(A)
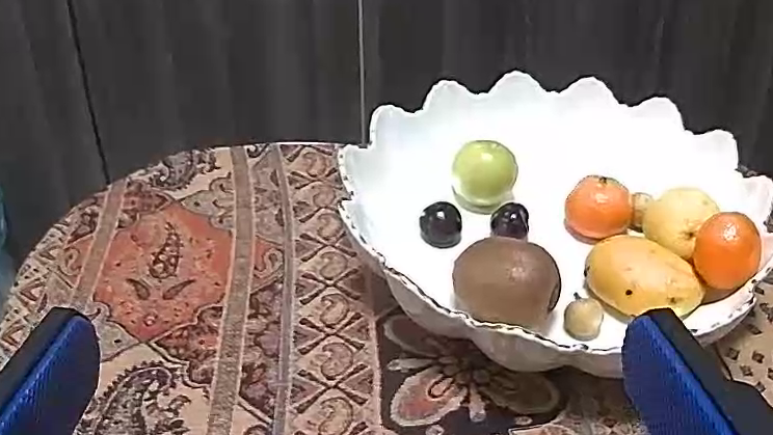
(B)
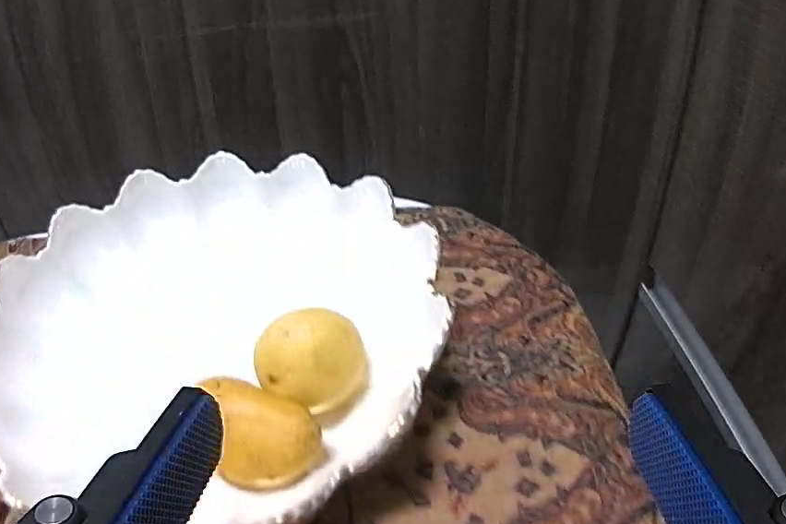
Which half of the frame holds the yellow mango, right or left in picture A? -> Right
